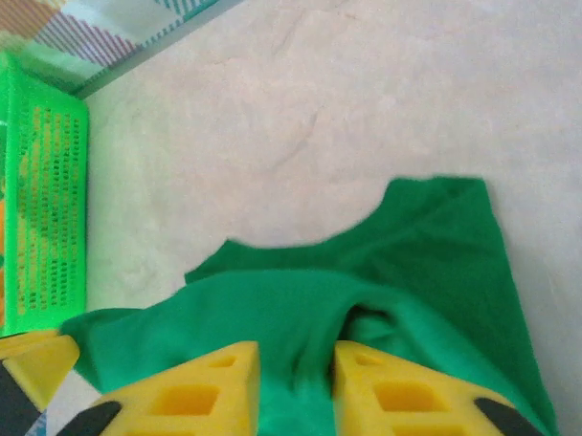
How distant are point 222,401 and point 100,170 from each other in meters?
0.49

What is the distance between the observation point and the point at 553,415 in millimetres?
169

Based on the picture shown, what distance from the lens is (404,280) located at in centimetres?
20.5

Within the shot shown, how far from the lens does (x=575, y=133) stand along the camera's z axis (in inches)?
6.82

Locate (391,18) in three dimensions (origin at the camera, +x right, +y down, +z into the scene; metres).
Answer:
(0.062, -0.124, 0.233)

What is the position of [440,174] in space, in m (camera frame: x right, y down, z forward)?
(0.084, -0.024, 0.212)

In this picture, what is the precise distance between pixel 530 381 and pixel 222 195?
9.84 inches

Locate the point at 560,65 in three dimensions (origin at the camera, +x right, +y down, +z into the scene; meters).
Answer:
(0.128, -0.072, 0.178)

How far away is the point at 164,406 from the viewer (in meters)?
0.07

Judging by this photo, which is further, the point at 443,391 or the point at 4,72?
the point at 4,72

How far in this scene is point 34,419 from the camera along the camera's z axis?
0.654ft

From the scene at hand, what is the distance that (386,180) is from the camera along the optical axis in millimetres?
232

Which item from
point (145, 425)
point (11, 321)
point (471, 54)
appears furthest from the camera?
point (11, 321)

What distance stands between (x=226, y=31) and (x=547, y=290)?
12.21 inches

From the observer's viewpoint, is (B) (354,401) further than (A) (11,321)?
No

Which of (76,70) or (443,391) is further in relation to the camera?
(76,70)

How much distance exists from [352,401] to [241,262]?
246 millimetres

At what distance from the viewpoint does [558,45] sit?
0.18 metres

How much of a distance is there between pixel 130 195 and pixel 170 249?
0.10m

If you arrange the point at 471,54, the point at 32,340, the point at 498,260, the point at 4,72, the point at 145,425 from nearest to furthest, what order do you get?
the point at 145,425, the point at 498,260, the point at 471,54, the point at 32,340, the point at 4,72

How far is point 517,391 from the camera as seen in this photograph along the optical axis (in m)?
0.17

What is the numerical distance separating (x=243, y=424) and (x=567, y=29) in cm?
21.7

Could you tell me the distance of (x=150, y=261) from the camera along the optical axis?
39.9cm
